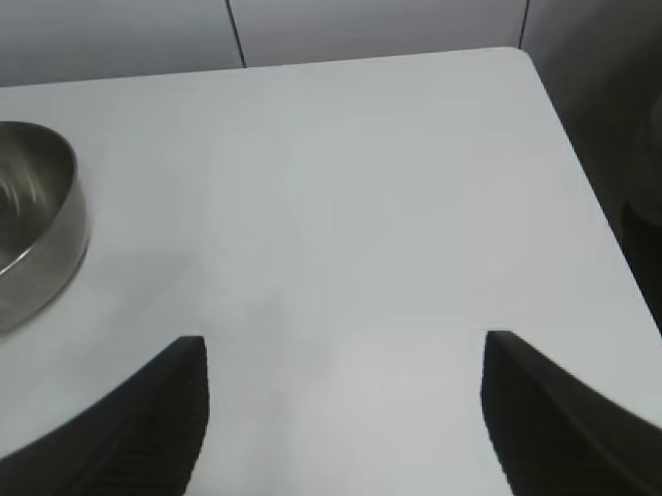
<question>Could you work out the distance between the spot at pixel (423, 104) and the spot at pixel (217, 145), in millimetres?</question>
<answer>208 mm</answer>
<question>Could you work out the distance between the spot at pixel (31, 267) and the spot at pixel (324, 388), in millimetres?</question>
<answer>213 mm</answer>
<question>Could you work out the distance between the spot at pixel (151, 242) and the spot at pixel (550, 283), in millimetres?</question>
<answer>305 mm</answer>
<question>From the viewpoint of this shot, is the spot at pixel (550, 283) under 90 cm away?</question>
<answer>yes</answer>
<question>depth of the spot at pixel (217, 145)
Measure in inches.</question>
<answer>19.5 in</answer>
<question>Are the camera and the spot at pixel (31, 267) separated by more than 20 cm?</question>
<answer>yes</answer>
